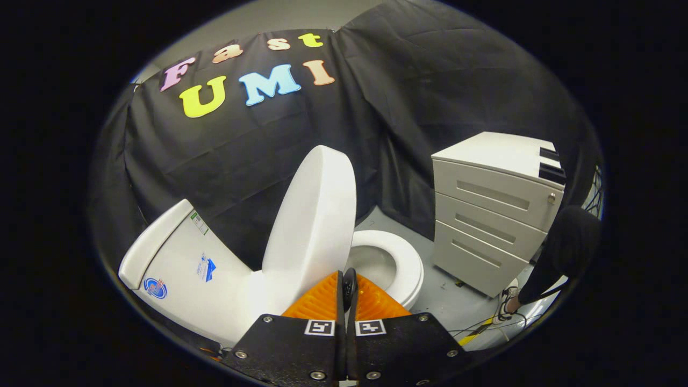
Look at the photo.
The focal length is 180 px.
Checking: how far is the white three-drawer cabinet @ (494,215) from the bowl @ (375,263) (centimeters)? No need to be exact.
36 cm.
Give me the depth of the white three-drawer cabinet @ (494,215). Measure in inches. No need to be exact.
13 in.
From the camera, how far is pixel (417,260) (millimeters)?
352 mm.
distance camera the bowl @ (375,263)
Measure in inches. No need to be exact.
18 in.
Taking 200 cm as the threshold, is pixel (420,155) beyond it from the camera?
No.
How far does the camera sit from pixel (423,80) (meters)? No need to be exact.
0.70 m.
